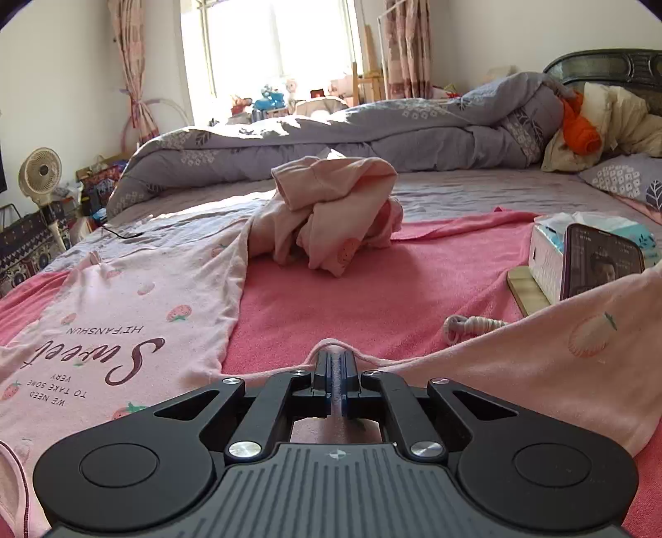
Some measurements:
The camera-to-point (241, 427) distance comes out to 6.2 cm.
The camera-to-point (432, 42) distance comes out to 169.6 cm.
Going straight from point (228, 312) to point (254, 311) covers 2.6 cm.
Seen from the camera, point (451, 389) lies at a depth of 8.0 cm.
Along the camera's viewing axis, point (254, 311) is 28.6 cm out.
